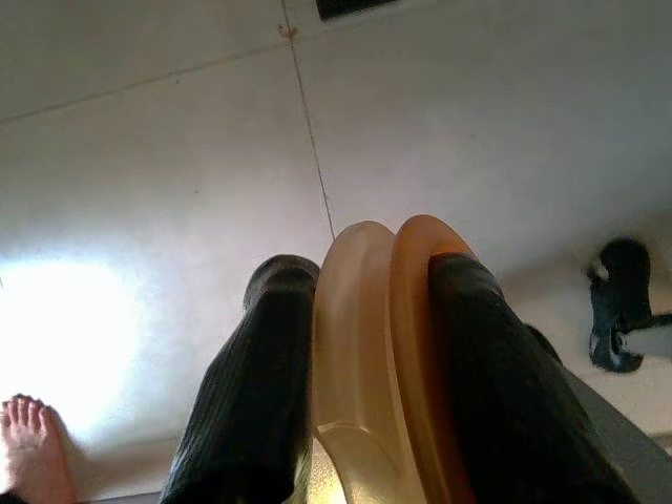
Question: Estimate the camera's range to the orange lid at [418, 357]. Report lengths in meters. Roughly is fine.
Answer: 0.07 m

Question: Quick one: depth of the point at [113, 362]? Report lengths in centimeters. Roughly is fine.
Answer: 71 cm

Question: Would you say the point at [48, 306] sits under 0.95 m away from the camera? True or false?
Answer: True

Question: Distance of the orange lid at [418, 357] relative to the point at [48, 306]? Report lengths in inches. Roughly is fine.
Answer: 32 in

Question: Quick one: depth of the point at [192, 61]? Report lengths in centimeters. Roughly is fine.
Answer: 61 cm

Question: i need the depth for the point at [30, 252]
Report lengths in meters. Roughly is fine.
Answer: 0.71 m

